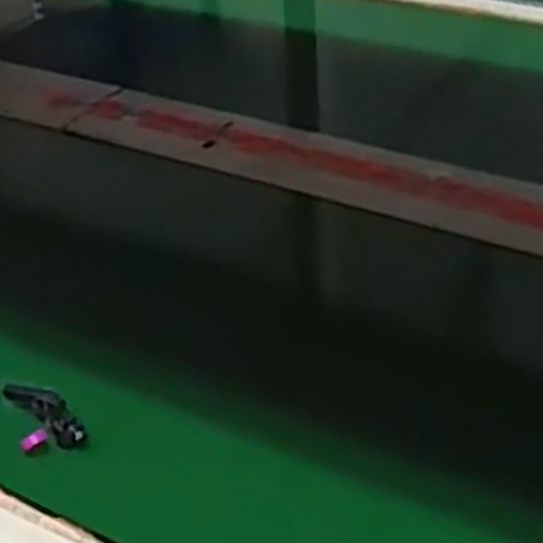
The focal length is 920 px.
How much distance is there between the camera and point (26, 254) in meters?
1.360

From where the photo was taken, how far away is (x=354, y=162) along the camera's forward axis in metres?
0.675

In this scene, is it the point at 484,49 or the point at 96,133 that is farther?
the point at 484,49

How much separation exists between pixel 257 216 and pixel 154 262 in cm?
18.9

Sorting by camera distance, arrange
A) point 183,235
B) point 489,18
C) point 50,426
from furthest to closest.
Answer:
1. point 183,235
2. point 489,18
3. point 50,426

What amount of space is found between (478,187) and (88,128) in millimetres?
306

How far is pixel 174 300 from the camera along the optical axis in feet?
4.940

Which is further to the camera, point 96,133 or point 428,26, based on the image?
point 428,26

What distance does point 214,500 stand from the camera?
1.804 ft

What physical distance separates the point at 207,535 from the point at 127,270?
36.20 inches

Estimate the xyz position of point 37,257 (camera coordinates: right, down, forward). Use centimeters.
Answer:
(-34.5, -2.1, 136.9)

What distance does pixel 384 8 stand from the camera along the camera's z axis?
3.162 ft

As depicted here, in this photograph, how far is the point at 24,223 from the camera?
4.298 ft

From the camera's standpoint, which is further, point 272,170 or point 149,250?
point 149,250

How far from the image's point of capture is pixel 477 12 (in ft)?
2.989

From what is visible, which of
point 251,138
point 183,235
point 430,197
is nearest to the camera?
point 430,197

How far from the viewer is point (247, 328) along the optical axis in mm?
1539

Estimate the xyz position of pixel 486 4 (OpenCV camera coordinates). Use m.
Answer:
(0.213, -0.263, 0.921)

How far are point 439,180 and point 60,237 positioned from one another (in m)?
0.825

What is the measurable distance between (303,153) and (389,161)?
64mm

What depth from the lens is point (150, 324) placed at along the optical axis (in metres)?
1.515

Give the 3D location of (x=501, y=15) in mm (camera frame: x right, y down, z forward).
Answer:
(225, -249, 908)

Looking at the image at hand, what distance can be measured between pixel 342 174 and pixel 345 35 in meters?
0.328
